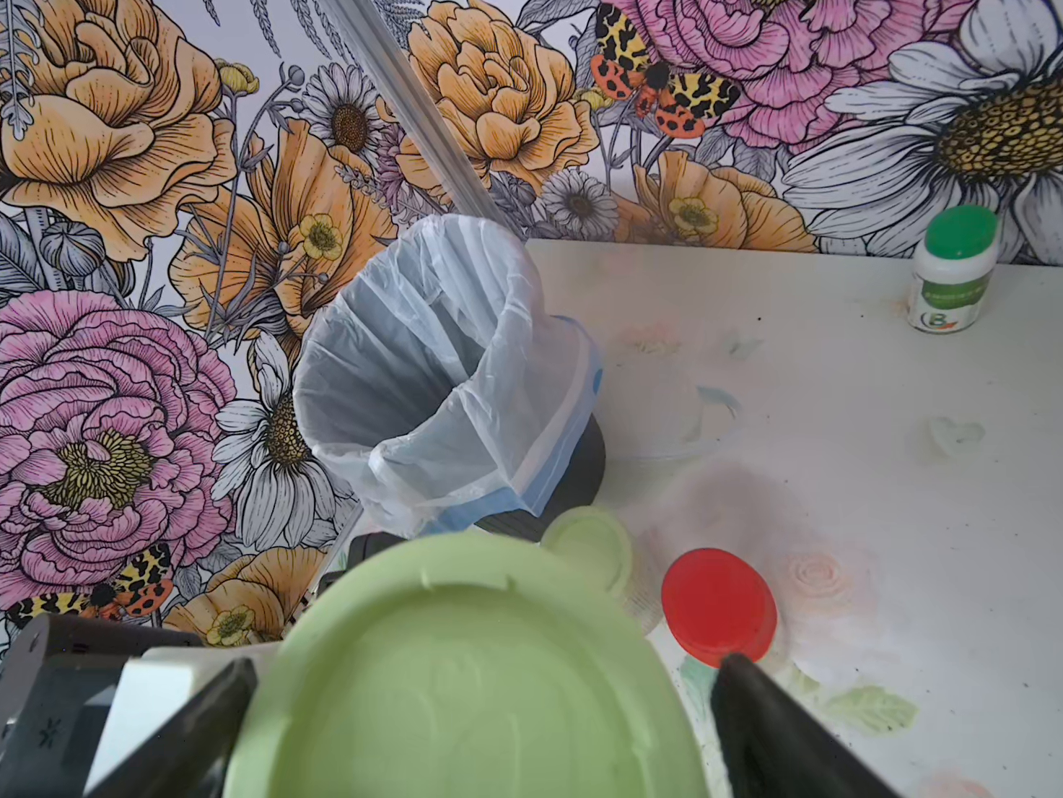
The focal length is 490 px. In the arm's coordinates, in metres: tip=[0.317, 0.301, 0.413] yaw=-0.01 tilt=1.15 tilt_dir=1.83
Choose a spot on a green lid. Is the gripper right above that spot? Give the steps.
Green lid: at (591, 547)
Going straight down, the gripper lands at: (489, 676)
Error right in the image ≈ -0.067 m, after correcting for the viewing angle (in raw pixels, the point is right of the landing spot)
Error up in the image ≈ 0.119 m
Image right, in the arm's axes = (cos(yaw), sin(yaw)) = (cos(-0.01), sin(-0.01)) = (1.000, -0.010)
Image up, in the arm's axes = (-sin(yaw), cos(yaw)) = (0.010, 1.000)
Move = error right * image right + error up * image up = -0.067 * (1.000, -0.010) + 0.119 * (0.010, 1.000) = (-0.066, 0.120) m
Target = tip + move = (0.317, 0.301) + (-0.066, 0.120) = (0.251, 0.421) m
Length of the move = sqrt((-0.066)^2 + 0.120^2) = 0.137 m
Lined up (within 0.02 m)? 0.137 >= 0.02, so no
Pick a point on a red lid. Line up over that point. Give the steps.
Red lid: at (716, 613)
Going straight down, the gripper lands at: (489, 676)
Error right in the image ≈ 0.011 m
Error up in the image ≈ 0.066 m
Image right, in the arm's axes = (cos(yaw), sin(yaw)) = (cos(-0.01), sin(-0.01)) = (1.000, -0.010)
Image up, in the arm's axes = (-sin(yaw), cos(yaw)) = (0.010, 1.000)
Move = error right * image right + error up * image up = 0.011 * (1.000, -0.010) + 0.066 * (0.010, 1.000) = (0.012, 0.066) m
Target = tip + move = (0.317, 0.301) + (0.012, 0.066) = (0.329, 0.367) m
Length of the move = sqrt(0.012^2 + 0.066^2) = 0.067 m
Lined up to begin with (within 0.02 m)? 0.067 >= 0.02, so no
